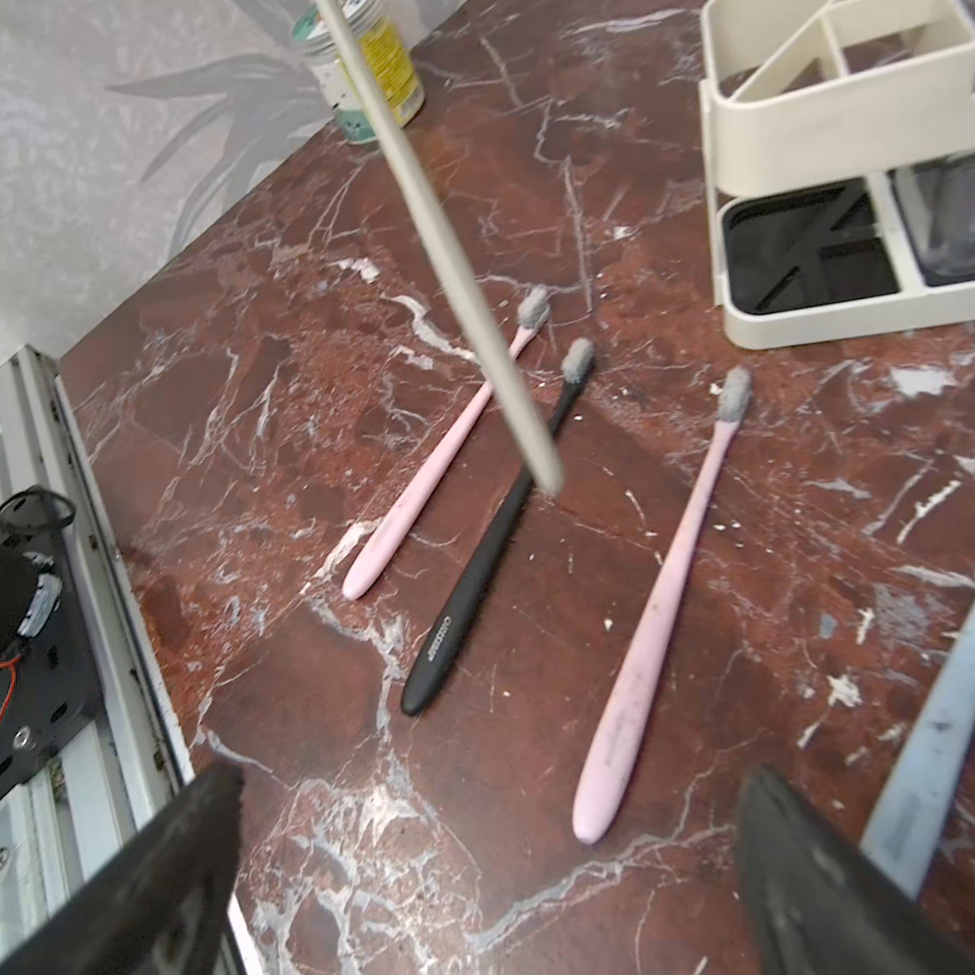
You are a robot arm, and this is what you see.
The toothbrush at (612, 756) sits 13.3 cm from the gripper's fingertips.
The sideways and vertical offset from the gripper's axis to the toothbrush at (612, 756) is 4.4 cm right and 9.6 cm down.
